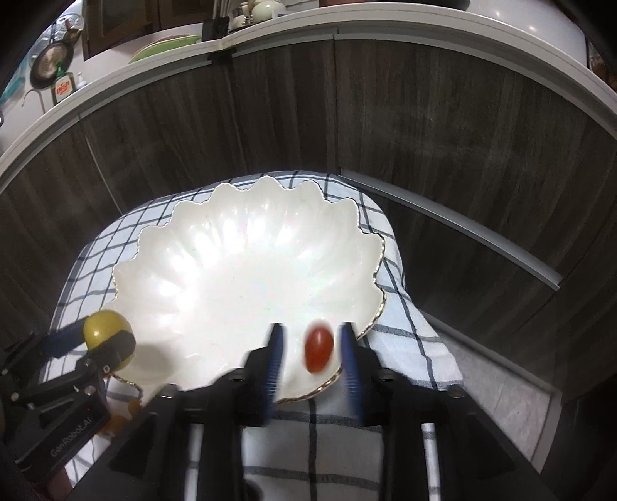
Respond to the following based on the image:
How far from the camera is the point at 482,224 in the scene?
0.373m

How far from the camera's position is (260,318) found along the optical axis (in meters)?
0.226

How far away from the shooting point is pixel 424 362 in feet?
0.594

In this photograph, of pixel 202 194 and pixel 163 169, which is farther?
pixel 163 169

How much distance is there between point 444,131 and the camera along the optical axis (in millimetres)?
314

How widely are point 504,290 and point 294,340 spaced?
489 mm

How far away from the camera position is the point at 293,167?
0.625 meters

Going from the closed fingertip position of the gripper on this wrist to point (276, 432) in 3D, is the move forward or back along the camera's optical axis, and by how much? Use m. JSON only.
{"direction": "forward", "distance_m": 0.029}

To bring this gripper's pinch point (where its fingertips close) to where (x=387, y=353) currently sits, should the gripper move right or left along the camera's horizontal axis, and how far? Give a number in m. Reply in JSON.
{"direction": "right", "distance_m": 0.065}

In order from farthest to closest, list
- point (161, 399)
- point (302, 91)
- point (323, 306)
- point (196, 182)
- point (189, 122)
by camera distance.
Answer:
1. point (196, 182)
2. point (189, 122)
3. point (302, 91)
4. point (323, 306)
5. point (161, 399)

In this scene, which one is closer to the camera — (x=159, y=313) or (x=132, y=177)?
(x=159, y=313)

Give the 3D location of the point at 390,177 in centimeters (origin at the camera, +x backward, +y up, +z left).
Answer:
(-45.6, 18.6, -16.5)

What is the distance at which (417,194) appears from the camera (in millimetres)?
439

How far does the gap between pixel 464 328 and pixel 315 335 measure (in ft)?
2.057

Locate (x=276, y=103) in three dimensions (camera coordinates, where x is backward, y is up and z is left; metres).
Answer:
(-0.497, 0.412, 0.090)

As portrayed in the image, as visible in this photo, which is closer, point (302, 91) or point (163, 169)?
point (302, 91)

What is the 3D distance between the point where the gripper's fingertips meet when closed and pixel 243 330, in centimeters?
11.4

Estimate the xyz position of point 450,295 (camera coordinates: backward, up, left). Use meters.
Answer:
(-0.532, -0.078, -0.356)

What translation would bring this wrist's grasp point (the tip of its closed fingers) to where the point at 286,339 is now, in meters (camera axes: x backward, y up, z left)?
(-0.079, -0.031, 0.024)

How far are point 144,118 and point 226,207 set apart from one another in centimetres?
44.5

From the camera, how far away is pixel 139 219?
374 mm

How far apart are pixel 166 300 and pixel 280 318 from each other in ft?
0.472

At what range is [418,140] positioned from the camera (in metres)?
0.361

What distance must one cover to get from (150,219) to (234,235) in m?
0.226

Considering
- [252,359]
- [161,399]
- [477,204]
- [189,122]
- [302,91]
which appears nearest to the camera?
[161,399]

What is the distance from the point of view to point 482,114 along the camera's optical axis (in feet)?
0.807

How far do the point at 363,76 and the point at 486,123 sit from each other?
0.779 ft
